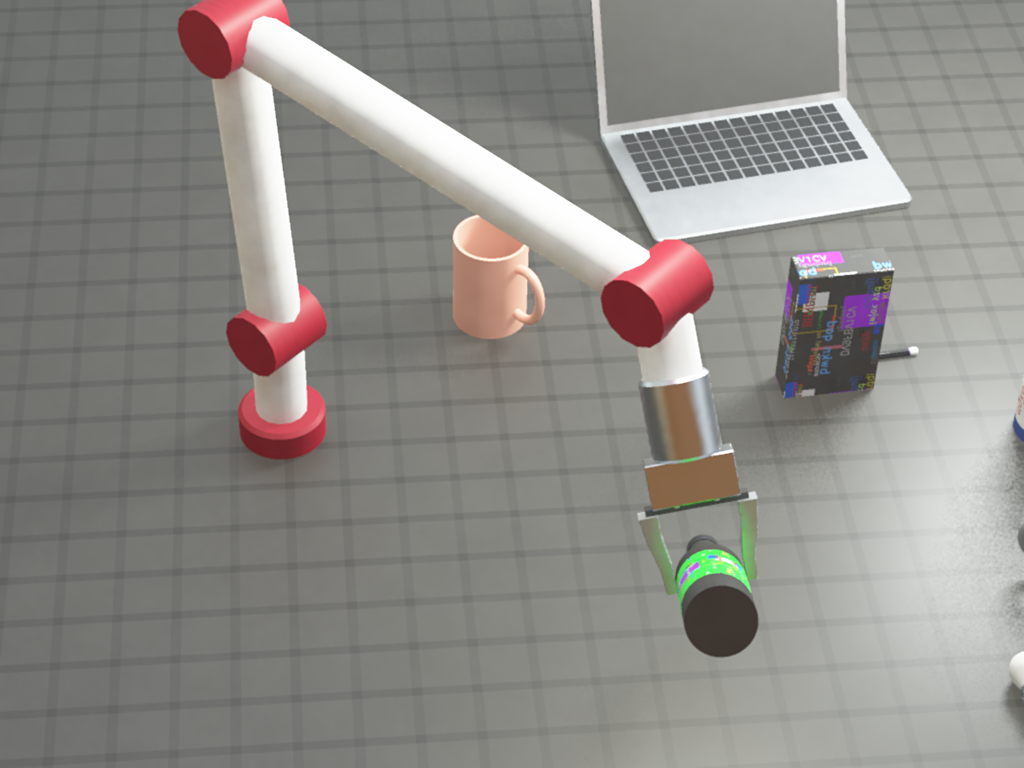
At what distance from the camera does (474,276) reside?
2.33m

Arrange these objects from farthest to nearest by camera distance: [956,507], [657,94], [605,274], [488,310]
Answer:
[657,94] → [488,310] → [956,507] → [605,274]

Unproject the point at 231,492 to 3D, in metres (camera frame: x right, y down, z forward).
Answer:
(-0.271, 0.105, 2.207)

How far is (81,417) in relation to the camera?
228.1 cm

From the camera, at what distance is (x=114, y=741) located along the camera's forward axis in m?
1.98

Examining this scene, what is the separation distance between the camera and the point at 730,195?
8.378 feet

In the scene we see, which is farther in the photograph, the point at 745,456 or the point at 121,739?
the point at 745,456

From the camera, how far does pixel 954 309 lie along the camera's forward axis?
2.43 m

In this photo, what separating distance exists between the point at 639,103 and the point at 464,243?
1.213 feet

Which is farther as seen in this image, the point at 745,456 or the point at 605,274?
the point at 745,456

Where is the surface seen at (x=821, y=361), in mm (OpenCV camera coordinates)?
(312, -23, 2297)

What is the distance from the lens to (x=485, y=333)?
2.38 m

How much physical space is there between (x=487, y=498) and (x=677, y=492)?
33.4 centimetres

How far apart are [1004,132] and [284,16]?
104.6 cm

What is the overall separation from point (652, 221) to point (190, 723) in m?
0.83

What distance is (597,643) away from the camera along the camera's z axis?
6.808ft

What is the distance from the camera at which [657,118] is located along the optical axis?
2.65 metres
